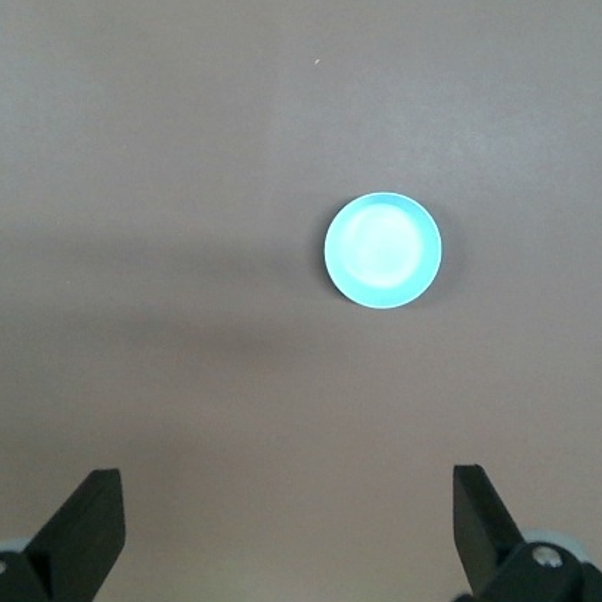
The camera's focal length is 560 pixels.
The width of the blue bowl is 0.12 metres.
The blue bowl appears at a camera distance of 0.61 metres.
